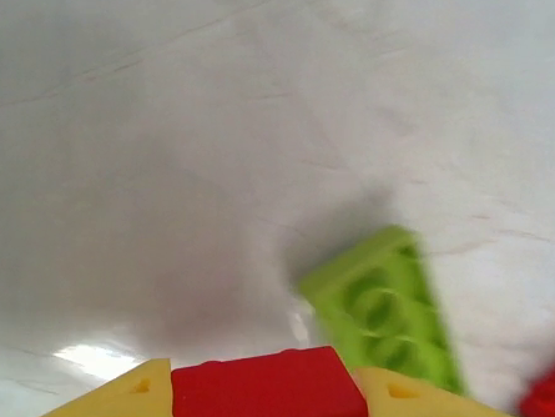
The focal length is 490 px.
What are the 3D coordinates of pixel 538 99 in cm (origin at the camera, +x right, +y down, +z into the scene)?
(7.5, -3.2, 14.2)

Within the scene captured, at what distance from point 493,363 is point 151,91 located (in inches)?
5.44

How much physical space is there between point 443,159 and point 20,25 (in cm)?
10.5

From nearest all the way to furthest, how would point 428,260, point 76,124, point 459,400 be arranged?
1. point 459,400
2. point 76,124
3. point 428,260

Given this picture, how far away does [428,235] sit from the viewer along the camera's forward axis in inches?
5.44

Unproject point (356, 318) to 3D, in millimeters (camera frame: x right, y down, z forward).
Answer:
(19, 27, 120)

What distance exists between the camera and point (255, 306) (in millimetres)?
122

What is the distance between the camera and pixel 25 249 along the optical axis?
0.10 m

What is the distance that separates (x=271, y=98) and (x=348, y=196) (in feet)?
0.11

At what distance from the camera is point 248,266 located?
4.67 inches

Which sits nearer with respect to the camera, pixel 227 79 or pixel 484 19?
pixel 227 79

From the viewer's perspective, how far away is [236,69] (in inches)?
4.17

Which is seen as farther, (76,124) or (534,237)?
(534,237)

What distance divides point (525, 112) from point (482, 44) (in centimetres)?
2.6

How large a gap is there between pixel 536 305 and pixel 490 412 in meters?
0.11

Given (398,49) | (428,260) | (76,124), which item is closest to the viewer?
(76,124)

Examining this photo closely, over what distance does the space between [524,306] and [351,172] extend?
0.276 feet

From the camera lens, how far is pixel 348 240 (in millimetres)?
128

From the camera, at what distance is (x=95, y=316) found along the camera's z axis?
4.21 inches

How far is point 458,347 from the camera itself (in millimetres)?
154

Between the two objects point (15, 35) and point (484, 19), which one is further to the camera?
point (484, 19)

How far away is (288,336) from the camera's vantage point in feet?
0.42

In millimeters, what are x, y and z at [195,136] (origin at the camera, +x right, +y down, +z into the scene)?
(-18, -16, 106)
